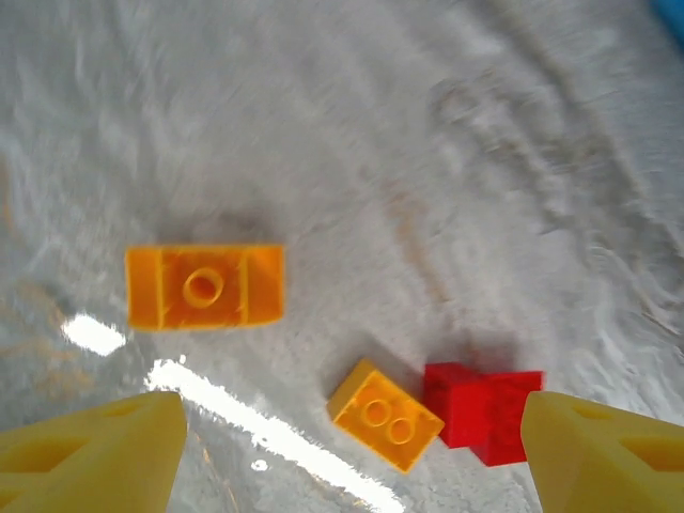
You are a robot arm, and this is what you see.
Query: Could you check if the red brick @ [482, 405] is to the left or right of the upturned orange brick @ [203, 286] in this image?
Result: Right
Query: To place the smaller orange brick @ [386, 401] at the upturned orange brick @ [203, 286], which direction across the image would it travel, left or right?
Result: Left
Query: Is the smaller orange brick @ [386, 401] too wide to fit between gripper fingers that open to 50 mm? Reply YES or NO.
Result: NO
